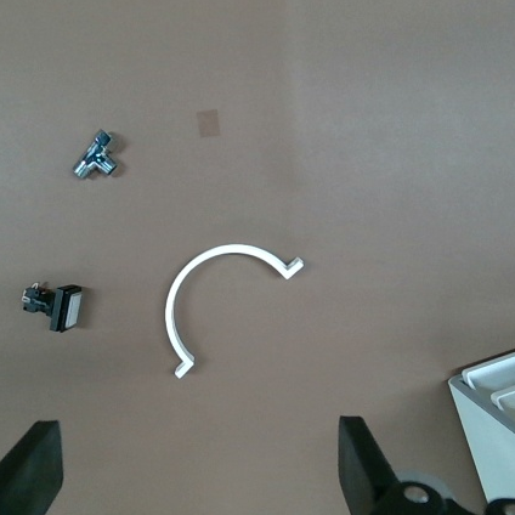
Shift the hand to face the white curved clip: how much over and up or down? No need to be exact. To aim the arm at the white curved clip, jog it 0.01 m to the right and 0.03 m up.
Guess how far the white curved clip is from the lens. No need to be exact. The white curved clip sits 0.55 m from the camera.
